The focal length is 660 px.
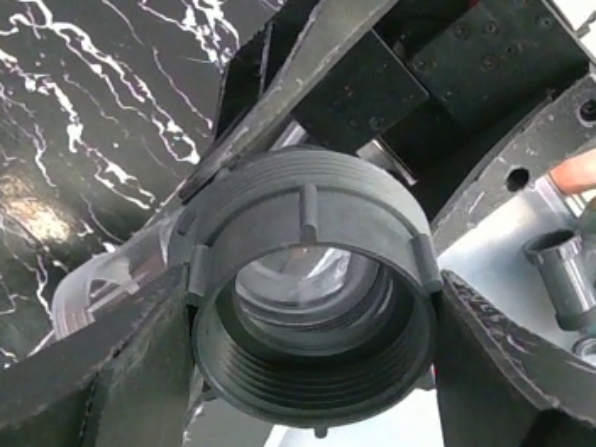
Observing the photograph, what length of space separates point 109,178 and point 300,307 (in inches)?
12.72

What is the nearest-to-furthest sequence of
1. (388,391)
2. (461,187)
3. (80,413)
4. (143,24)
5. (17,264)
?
1. (80,413)
2. (388,391)
3. (461,187)
4. (17,264)
5. (143,24)

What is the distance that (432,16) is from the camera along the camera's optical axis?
0.236m

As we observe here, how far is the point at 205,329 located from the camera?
0.458 feet

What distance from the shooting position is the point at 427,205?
22.8 cm

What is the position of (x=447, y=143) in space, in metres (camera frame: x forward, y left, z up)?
(0.256, -0.059, 0.032)

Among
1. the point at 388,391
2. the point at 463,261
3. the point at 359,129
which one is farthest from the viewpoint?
the point at 463,261

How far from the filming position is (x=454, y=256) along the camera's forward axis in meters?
0.692

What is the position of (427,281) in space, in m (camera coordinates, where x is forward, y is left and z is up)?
(0.129, -0.025, -0.011)

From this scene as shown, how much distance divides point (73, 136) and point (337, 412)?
13.92 inches

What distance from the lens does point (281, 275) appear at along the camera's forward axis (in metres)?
0.166

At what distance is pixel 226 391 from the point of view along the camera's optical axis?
0.142m

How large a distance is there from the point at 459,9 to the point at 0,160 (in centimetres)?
30.1

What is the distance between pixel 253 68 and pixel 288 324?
0.115 meters

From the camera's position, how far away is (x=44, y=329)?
15.58 inches

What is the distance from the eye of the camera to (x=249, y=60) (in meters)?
0.243

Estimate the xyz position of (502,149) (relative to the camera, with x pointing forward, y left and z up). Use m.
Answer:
(0.218, -0.068, 0.025)

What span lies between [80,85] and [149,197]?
9.2 cm

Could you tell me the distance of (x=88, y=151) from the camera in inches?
17.76

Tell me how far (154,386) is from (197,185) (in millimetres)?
94

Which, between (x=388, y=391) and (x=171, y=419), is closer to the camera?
(x=171, y=419)

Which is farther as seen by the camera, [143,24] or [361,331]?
[143,24]

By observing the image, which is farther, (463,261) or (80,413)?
(463,261)
